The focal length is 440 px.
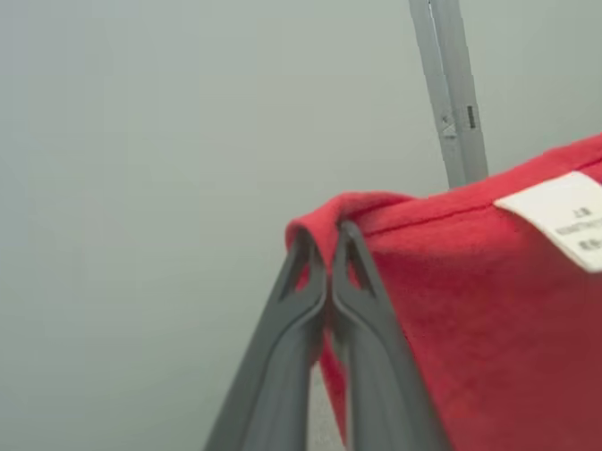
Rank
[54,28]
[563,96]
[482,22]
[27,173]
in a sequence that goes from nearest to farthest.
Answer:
[54,28] < [27,173] < [482,22] < [563,96]

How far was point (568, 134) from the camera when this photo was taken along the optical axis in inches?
27.37

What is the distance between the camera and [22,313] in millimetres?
615

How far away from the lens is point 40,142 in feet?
1.774

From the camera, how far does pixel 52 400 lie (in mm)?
675

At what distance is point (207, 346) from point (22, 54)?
47.2 cm

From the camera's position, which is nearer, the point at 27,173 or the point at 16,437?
the point at 27,173

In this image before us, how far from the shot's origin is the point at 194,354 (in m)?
0.698

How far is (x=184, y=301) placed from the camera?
2.175 feet

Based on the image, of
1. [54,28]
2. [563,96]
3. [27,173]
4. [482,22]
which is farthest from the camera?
[563,96]

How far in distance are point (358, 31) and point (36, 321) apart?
602 mm

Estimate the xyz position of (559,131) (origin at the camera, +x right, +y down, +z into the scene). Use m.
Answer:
(0.422, -0.153, 0.691)

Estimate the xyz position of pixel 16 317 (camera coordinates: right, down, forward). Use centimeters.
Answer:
(-39.6, 12.9, 61.5)

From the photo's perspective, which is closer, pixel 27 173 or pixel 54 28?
pixel 54 28

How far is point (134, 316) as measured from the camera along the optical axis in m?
0.654

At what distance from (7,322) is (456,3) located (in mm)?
766

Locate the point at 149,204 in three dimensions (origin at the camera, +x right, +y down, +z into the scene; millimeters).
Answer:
(-205, -30, 599)

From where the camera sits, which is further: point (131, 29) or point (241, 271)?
point (241, 271)

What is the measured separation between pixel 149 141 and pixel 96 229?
0.143m

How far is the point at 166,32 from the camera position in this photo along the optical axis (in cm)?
52.4

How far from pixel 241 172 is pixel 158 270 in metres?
0.185

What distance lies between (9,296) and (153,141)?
0.295m

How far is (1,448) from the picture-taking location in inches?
27.08
